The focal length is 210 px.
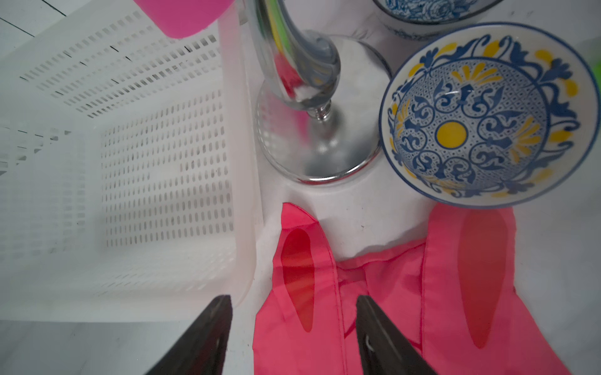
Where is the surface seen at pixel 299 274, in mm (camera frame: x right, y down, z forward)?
(4, 75, 197)

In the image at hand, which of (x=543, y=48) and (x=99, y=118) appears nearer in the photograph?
(x=543, y=48)

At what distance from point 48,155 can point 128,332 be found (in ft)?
0.974

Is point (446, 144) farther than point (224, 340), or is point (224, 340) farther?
point (446, 144)

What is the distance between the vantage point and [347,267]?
0.208m

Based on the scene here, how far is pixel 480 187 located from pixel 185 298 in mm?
230

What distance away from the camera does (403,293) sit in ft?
0.590

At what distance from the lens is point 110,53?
26.3cm

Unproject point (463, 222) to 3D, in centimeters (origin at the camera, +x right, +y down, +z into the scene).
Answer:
(13.3, 2.6, 16.6)

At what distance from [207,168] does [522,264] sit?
0.331 meters

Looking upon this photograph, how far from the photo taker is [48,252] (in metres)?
0.343

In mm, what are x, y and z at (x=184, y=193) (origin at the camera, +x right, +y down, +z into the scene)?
(-146, 7, 278)

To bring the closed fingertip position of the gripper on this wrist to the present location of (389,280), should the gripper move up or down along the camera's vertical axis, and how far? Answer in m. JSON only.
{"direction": "down", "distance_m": 0.025}

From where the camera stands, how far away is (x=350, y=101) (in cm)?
20.7

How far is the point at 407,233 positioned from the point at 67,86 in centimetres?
47.4

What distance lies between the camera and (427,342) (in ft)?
0.560

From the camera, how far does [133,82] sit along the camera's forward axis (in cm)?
29.7

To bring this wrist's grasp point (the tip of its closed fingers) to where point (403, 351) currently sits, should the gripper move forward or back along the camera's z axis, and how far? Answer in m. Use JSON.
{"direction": "back", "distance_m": 0.032}

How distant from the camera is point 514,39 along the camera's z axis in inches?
5.67

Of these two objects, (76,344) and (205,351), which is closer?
(205,351)

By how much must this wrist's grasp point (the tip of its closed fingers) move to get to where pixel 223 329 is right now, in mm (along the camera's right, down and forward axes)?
(-30, 3, -9)

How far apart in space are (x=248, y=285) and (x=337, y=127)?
153mm

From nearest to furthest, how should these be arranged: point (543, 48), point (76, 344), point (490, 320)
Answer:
point (543, 48)
point (490, 320)
point (76, 344)

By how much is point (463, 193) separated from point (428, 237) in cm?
4.3

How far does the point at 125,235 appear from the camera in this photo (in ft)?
0.989

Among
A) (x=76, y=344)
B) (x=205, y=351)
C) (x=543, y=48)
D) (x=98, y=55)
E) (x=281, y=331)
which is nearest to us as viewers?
(x=205, y=351)

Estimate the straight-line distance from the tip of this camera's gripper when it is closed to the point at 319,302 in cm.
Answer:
11.0
